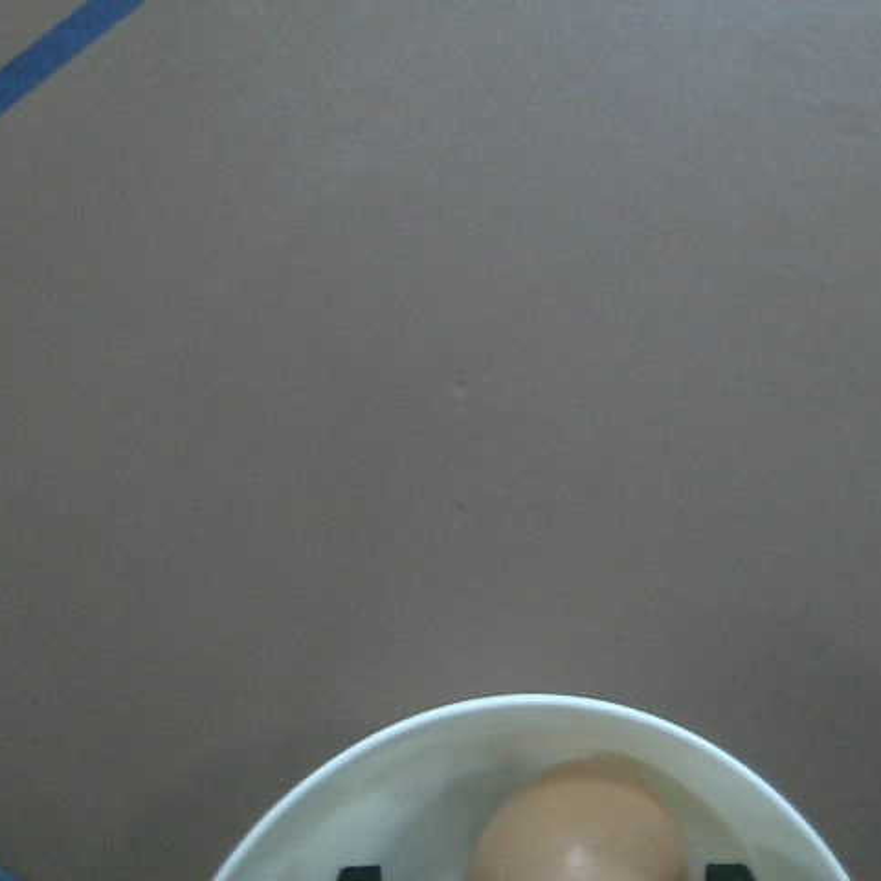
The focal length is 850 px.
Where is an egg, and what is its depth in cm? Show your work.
Location: (586, 821)
Edges: (490, 819), (672, 819)
Apparent size = 672 − 490 = 182 px
True size ≈ 3.3 cm
Depth = focal length × true size / apparent size = 850 × 3.3 / 182 = 15.4 cm
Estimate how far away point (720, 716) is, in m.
0.192
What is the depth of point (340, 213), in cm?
21.3
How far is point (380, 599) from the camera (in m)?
0.192
